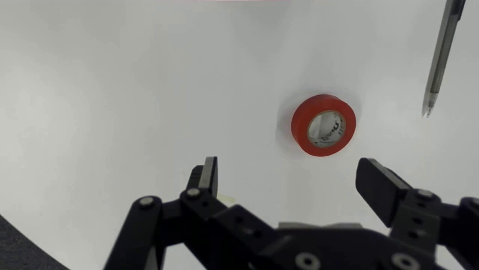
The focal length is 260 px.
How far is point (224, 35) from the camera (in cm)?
23.9
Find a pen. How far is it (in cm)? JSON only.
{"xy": [435, 79], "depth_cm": 28.2}
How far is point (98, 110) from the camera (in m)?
0.252
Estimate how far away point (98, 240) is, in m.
0.313
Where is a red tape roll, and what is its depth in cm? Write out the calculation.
Pixel: (323, 122)
Opposite edges: (300, 147), (345, 102)
Apparent size = √((345 − 300)² + (147 − 102)²) = 64 px
True size ≈ 6.4 cm
Depth = focal length × true size ÷ apparent size = 260 × 6.4 ÷ 64 = 26.0 cm
